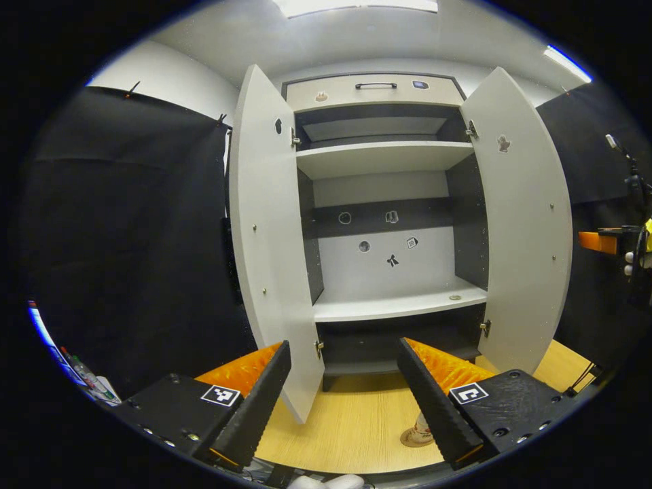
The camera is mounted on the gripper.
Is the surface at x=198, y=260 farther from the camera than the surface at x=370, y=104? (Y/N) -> Y
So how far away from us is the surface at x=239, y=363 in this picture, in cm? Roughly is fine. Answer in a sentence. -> The camera sees the surface at x=239, y=363 at a depth of 11 centimetres.
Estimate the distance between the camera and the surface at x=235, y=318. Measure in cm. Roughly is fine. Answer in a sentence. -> The surface at x=235, y=318 appears at a camera distance of 91 centimetres.
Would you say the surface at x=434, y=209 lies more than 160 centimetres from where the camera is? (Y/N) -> N
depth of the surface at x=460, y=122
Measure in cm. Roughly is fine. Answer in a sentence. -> Looking through the camera, the surface at x=460, y=122 is about 43 centimetres away.
